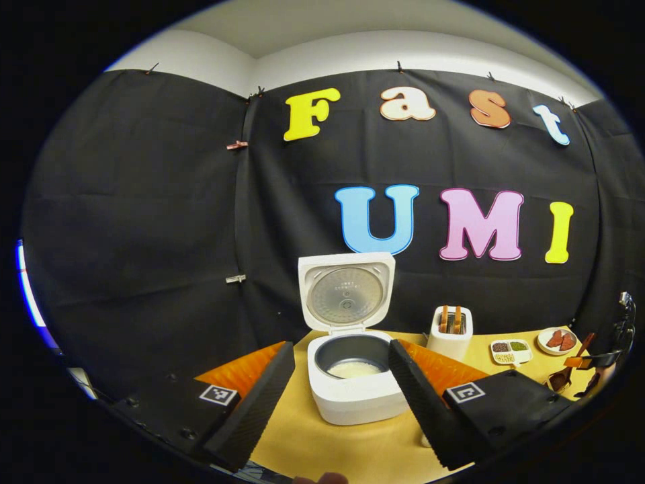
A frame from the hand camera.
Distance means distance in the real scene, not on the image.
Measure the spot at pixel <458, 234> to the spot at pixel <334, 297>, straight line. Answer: 0.534 m
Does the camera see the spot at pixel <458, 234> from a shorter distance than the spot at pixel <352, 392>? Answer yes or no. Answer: no
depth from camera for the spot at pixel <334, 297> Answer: 0.536 m
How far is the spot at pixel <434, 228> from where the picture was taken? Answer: 0.720 m
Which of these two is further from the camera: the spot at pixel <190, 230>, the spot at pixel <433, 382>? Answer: the spot at pixel <190, 230>
